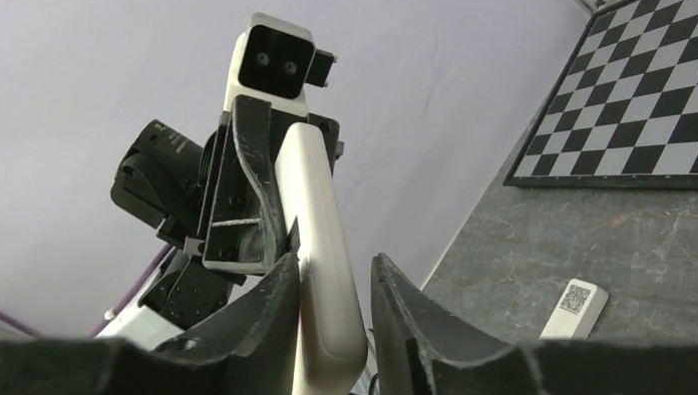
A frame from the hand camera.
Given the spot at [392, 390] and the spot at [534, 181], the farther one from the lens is the spot at [534, 181].
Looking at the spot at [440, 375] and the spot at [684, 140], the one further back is the spot at [684, 140].
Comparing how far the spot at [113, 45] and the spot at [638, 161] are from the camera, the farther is the spot at [113, 45].
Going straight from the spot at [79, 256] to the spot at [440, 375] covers 77.6cm.
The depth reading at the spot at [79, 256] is 68.1cm.
